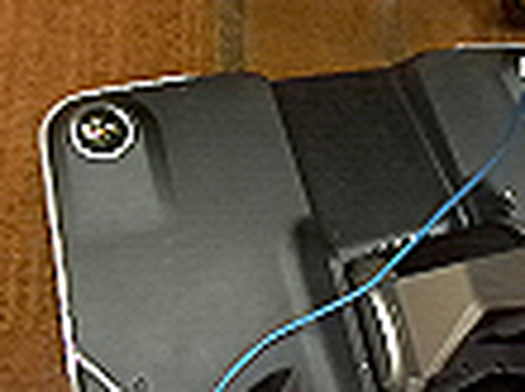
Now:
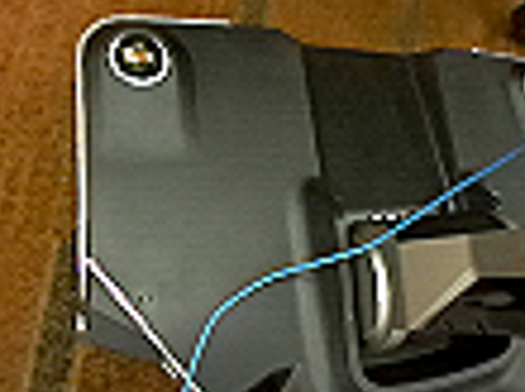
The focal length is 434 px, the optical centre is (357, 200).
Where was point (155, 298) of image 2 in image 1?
[151, 384]
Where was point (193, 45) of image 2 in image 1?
[157, 106]
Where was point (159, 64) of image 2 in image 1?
[125, 133]
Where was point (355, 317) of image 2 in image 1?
[369, 365]
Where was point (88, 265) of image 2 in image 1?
[77, 361]
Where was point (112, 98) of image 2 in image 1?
[79, 178]
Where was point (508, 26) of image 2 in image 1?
[499, 13]
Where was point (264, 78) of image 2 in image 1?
[236, 125]
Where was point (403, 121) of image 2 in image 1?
[395, 138]
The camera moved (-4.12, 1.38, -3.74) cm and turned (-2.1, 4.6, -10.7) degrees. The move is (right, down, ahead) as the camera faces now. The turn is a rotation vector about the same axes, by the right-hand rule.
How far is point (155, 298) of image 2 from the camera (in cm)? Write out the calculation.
Match in image 1: (151, 384)
Lens distortion: small
Without the rotation = (151, 384) rotated by (2.1, -4.6, 10.7) degrees = (79, 328)
Parallax in x = 79 − 155 = -76 px
Pixels from centre = 79 − 357 = -278 px
Depth = (focal length × move right − pixels from centre × move ahead) ÷ parallax = (434 × (-4.12) − (-278) × (-3.74)) ÷ (-76) = (-1788.08 − 1039.72) ÷ (-76) = -2827.8 ÷ (-76) = 37.2 cm
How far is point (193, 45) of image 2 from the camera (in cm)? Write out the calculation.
Match in image 1: (157, 106)
Lens distortion: small
Without the rotation = (157, 106) rotated by (2.1, -4.6, 10.7) degrees = (135, 44)
Parallax in x = 135 − 193 = -58 px
Pixels from centre = 135 − 357 = -222 px
Depth = (focal length × move right − pixels from centre × move ahead) ÷ parallax = (434 × (-4.12) − (-222) × (-3.74)) ÷ (-58) = (-1788.08 − 830.28) ÷ (-58) = -2618.36 ÷ (-58) = 45.1 cm
